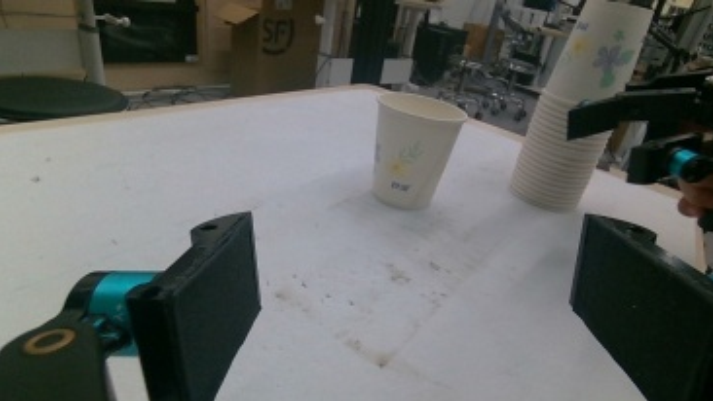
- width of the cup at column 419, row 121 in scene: 0.2 ft
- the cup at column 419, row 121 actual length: 0.3 ft
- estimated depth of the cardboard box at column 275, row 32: 8.1 ft
